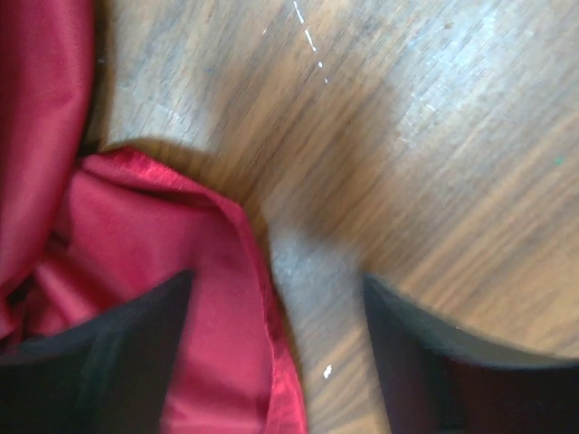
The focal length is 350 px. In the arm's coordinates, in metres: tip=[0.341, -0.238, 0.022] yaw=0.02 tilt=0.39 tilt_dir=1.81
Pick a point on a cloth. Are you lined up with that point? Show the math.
Cloth: at (97, 228)
Where the gripper would land: (277, 270)
Gap right in the picture ≈ -0.070 m
Gap up in the picture ≈ 0.022 m
Picture right, in the arm's axes = (cos(yaw), sin(yaw)) = (cos(0.02), sin(0.02)) = (1.000, 0.020)
Picture up, in the arm's axes = (-sin(yaw), cos(yaw)) = (-0.020, 1.000)
Move = gap right × picture right + gap up × picture up = -0.070 × (1.000, 0.020) + 0.022 × (-0.020, 1.000) = (-0.070, 0.021) m
New position = tip + move = (0.341, -0.238) + (-0.070, 0.021) = (0.271, -0.217) m
Distance to move = √((-0.070)² + 0.021²) = 0.073 m
Lined up (within 0.02 m)? 0.073 ≥ 0.02, so no
